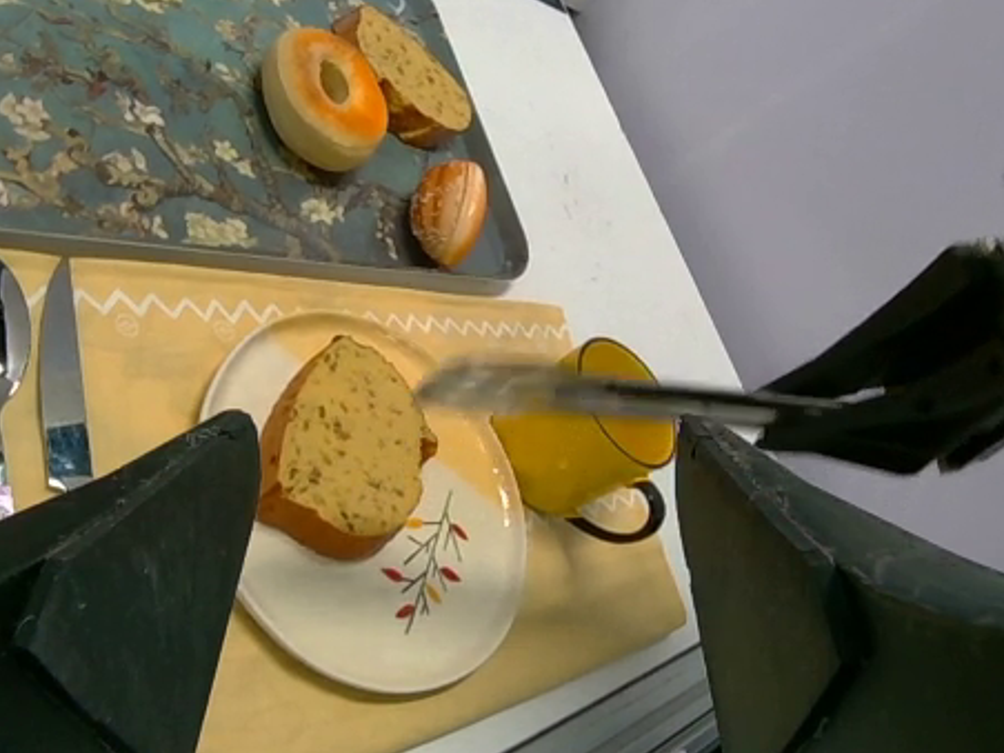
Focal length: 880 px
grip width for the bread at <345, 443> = 84 mm.
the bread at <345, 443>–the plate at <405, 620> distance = 93 mm.
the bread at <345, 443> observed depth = 427 mm.
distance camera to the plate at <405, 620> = 431 mm.
